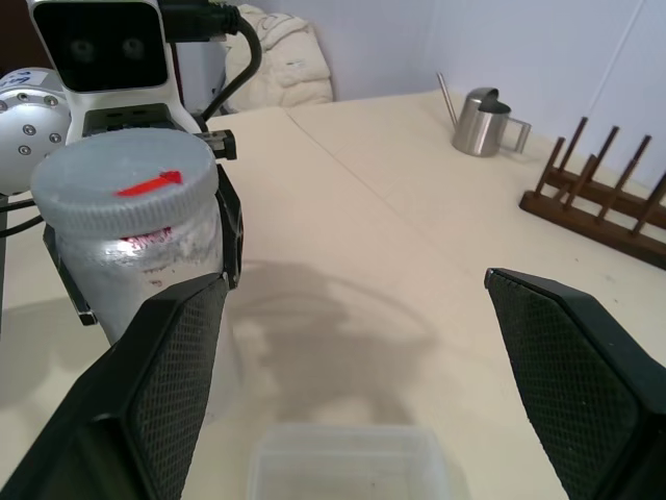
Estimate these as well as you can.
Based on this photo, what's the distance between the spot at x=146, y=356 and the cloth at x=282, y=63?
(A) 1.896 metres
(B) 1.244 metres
B
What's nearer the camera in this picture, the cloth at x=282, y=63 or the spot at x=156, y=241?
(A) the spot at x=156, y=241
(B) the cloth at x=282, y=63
A
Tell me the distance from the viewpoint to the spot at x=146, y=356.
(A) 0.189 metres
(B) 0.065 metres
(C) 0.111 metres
B
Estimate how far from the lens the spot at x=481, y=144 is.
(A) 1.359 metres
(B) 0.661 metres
B
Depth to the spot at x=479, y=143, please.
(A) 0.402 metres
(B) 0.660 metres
B
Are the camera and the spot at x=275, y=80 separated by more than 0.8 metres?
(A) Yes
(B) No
A
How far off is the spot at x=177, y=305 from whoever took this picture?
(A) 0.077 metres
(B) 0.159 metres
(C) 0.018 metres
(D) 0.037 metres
A
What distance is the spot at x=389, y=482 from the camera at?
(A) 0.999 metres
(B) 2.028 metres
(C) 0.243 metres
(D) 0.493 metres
C
